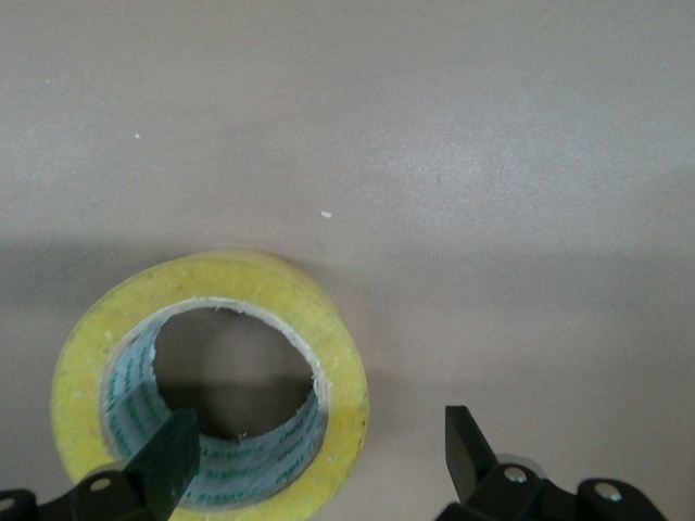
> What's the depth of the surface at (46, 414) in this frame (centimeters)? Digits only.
18
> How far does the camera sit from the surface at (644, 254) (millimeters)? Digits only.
211
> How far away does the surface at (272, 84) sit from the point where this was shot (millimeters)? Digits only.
182
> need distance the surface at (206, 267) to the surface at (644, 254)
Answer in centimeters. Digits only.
21
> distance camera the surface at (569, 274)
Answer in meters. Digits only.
0.21
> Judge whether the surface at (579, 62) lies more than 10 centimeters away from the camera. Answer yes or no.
Yes.
